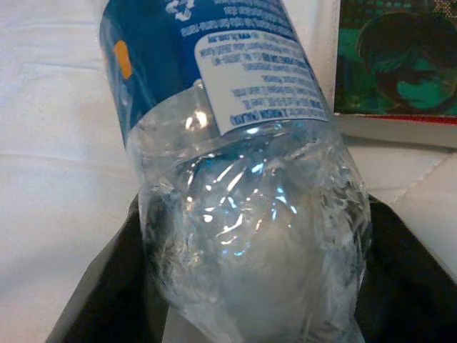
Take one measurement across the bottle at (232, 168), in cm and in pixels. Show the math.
Physical size ≈ 5.2 cm
Edge pixels: (141, 188), (344, 145)
Apparent size = sqrt((344 - 141)^2 + (188 - 145)^2) = 208 px
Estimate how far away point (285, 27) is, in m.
0.081
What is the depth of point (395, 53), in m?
0.096
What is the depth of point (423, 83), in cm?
9.3
